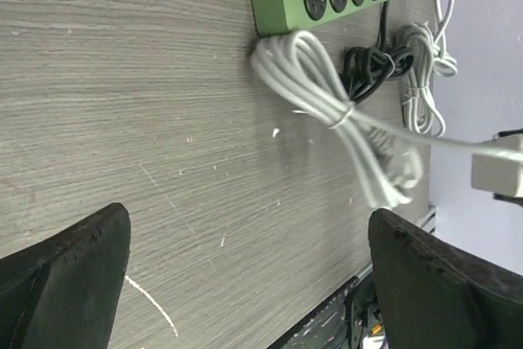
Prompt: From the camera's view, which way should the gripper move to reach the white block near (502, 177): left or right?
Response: right

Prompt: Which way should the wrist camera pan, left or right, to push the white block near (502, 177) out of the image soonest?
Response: left

